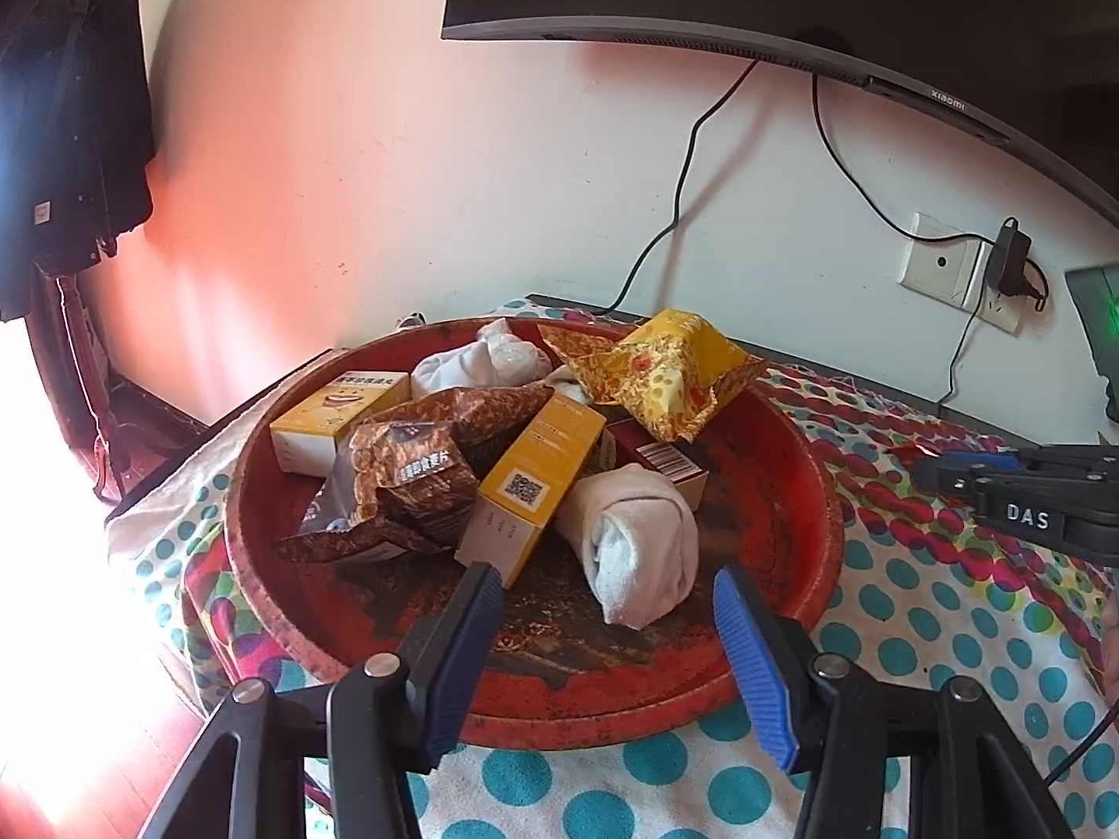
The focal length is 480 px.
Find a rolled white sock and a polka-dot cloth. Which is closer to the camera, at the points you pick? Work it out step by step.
Rolled white sock: at (630, 537), depth ≈ 17.0 cm
Polka-dot cloth: at (965, 630), depth ≈ 20.7 cm
Compare the depths: 17.0 < 20.7
Closer to the camera: rolled white sock
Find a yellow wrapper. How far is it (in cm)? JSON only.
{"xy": [661, 373], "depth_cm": 26.0}
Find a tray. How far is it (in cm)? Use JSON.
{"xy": [810, 498], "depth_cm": 25.3}
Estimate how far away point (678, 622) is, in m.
0.21
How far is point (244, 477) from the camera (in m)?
0.18
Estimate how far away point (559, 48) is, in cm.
39.9
